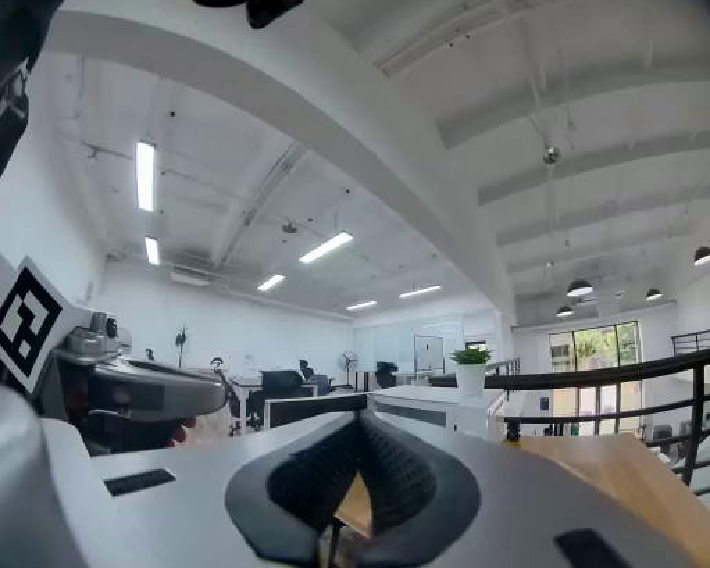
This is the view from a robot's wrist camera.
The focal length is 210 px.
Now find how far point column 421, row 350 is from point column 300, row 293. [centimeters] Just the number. 406.1
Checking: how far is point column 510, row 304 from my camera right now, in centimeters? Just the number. 491.2
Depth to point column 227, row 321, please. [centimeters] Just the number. 538.8
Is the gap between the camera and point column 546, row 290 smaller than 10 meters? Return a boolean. true
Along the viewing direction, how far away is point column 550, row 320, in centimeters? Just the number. 494.5
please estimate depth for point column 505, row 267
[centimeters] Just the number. 491.9
